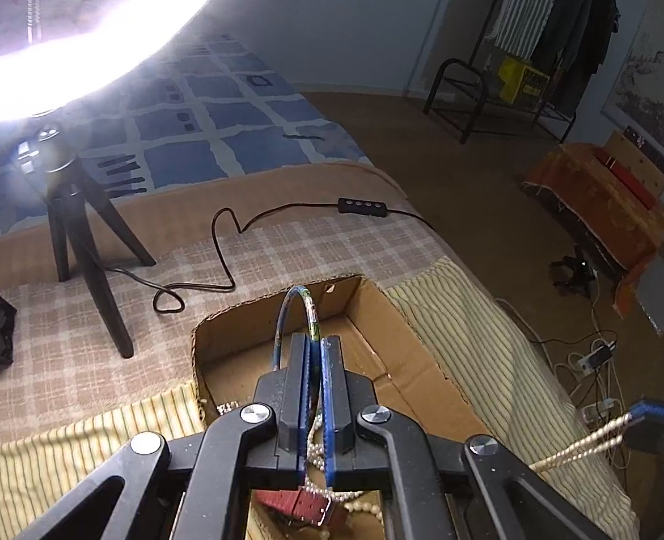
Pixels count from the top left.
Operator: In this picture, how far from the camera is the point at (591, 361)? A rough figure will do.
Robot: The z-distance from the camera to the point at (591, 361) is 79 cm.
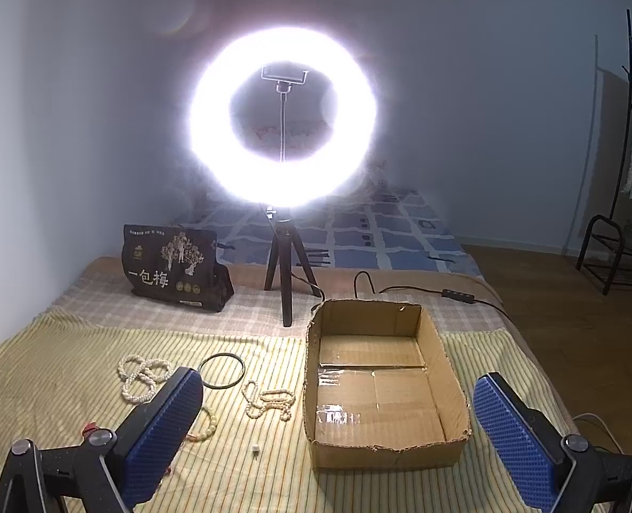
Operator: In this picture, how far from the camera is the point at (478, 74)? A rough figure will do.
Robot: The z-distance from the camera to the point at (478, 74) is 144 cm.
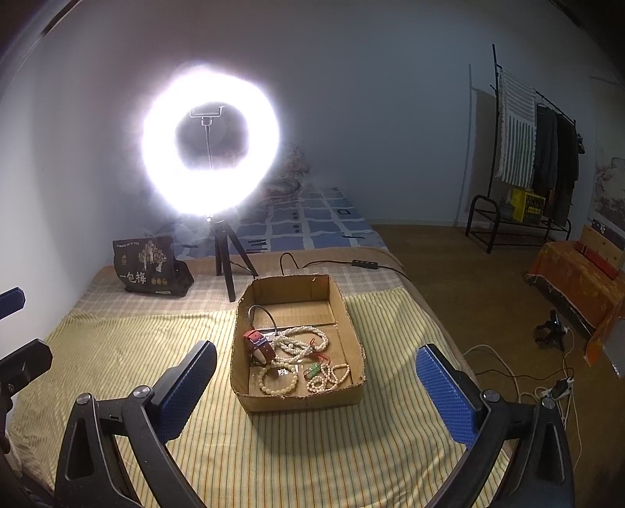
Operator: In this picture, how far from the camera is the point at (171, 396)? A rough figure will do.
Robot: The z-distance from the camera to the point at (171, 396) is 7 cm.
